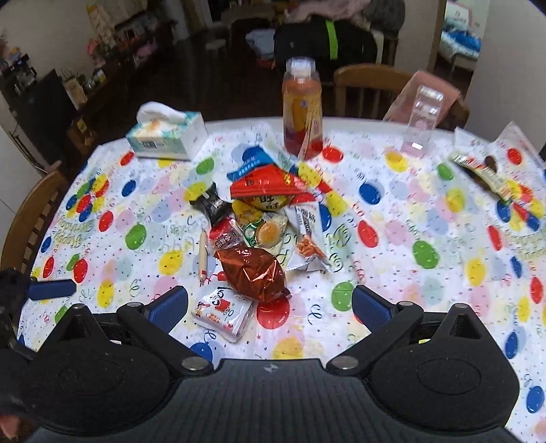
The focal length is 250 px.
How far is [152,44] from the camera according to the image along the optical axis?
2.730 meters

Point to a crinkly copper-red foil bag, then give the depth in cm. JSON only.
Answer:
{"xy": [254, 273], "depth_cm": 28.0}

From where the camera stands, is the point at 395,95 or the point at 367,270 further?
the point at 395,95

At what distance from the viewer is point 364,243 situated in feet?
1.148

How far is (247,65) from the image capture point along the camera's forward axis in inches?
87.50

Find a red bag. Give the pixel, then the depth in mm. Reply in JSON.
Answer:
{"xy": [264, 186], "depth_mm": 341}

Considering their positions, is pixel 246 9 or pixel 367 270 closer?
pixel 367 270

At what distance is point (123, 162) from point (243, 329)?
0.486m

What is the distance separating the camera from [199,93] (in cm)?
201.6

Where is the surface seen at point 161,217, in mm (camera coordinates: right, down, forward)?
(-194, -18, 427)

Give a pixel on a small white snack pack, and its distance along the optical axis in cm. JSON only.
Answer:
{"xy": [224, 312], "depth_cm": 30.2}

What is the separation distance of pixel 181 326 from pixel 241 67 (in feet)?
8.460

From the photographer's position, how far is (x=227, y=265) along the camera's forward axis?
11.14 inches

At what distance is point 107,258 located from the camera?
15.47 inches

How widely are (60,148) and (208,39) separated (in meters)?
2.756

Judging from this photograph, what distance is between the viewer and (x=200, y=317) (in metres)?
0.303

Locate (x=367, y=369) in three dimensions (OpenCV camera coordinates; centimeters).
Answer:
(2.5, 3.6, 5.4)

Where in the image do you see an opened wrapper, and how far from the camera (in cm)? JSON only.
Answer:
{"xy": [478, 167], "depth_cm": 38.0}

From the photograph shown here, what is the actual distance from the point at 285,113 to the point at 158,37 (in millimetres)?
4020

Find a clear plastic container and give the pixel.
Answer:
(421, 119)

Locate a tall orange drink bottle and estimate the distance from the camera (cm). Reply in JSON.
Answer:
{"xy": [302, 109], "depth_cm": 36.6}

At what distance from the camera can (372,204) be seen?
39.4 centimetres

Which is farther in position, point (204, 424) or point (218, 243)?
point (218, 243)
